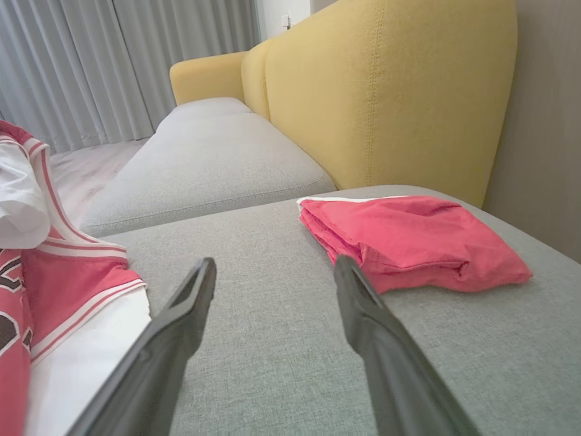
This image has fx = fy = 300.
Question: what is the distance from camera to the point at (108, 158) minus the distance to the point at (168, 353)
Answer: The gap is 2.65 m.

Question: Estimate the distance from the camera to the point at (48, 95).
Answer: Maybe 3.10 m.

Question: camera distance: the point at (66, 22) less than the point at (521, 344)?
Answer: no

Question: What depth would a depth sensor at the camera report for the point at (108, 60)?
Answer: I'd estimate 3.12 m.

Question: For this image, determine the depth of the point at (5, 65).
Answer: I'd estimate 2.88 m.

